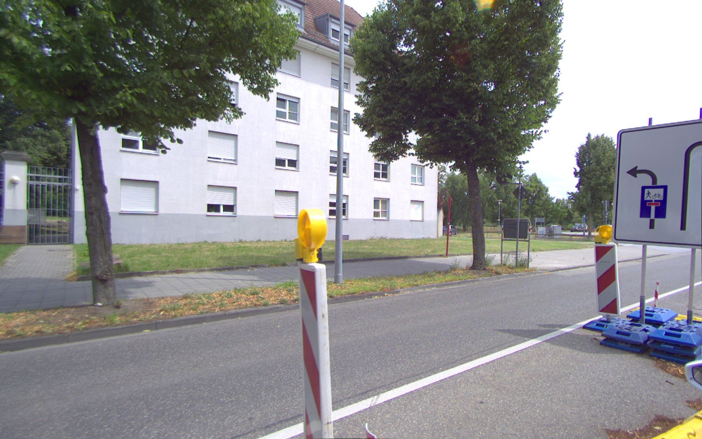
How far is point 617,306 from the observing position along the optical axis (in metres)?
6.90

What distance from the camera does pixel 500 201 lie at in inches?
2295

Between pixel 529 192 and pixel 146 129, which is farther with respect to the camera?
pixel 529 192

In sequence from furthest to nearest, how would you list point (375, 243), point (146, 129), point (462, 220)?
1. point (462, 220)
2. point (375, 243)
3. point (146, 129)

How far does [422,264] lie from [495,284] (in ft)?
10.2

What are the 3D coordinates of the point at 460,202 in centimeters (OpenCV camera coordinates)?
(1862, -327, 6277)

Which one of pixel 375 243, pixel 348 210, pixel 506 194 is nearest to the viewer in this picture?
pixel 375 243

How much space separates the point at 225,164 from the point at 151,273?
11.0 m

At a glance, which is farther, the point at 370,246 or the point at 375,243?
the point at 375,243

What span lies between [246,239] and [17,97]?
13.7 meters

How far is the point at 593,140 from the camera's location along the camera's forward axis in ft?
135

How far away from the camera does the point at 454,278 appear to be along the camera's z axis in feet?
31.8

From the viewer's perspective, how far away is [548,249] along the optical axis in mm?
19593

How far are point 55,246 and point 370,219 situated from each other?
56.2 feet

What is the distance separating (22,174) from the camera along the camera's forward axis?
14.3 metres

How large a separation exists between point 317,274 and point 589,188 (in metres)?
44.0

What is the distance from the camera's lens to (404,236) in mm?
24314

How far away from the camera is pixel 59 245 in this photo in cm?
1387

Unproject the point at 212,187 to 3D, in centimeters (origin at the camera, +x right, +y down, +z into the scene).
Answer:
(-732, -175, 1871)

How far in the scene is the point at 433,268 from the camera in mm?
11182

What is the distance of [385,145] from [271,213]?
34.4ft

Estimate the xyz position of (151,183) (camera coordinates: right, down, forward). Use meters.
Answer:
(-9.55, -1.78, 17.03)
